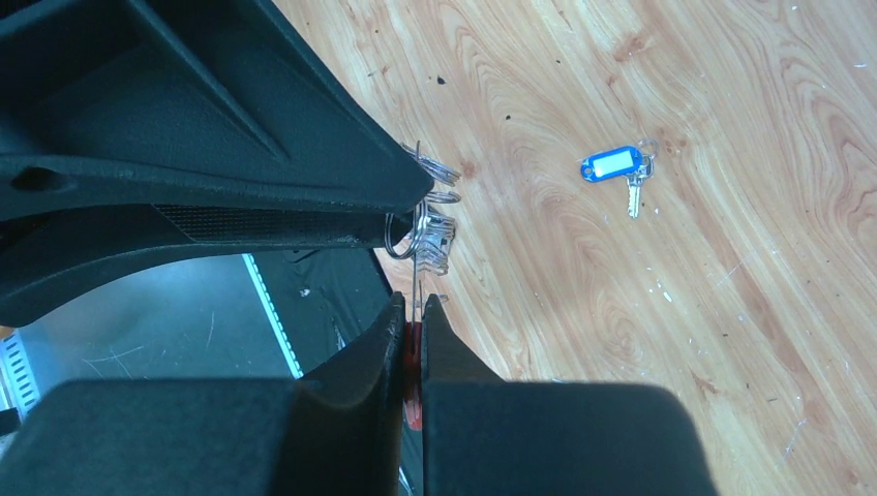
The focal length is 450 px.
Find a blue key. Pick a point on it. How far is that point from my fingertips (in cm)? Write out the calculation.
Where the fingertips would meet: pixel (416, 304), depth: about 14.9 cm
Blue key: pixel (616, 162), depth: about 36.7 cm
Forward = object depth - fingertip depth = 36.7 - 14.9 = 21.8 cm
Right of the fingertips: about 15.7 cm
Down from the fingertips: about -8.8 cm
Distance = sqrt(forward^2 + right^2 + down^2) = sqrt(21.8^2 + 15.7^2 + (-8.8)^2) = 28.3 cm
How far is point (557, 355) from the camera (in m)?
0.38
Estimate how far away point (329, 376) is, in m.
0.08
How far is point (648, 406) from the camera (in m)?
0.03
